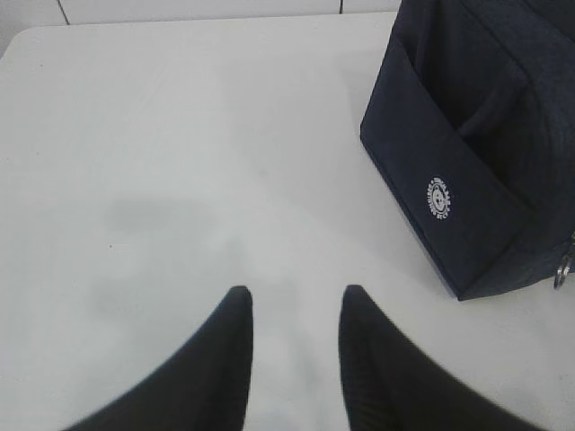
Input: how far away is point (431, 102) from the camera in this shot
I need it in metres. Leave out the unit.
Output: 0.305
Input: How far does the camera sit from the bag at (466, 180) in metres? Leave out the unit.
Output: 0.290
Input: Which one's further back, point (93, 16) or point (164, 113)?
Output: point (93, 16)
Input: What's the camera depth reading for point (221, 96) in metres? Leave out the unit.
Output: 0.486
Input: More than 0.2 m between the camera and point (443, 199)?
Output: Yes
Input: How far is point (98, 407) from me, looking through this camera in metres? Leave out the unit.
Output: 0.285
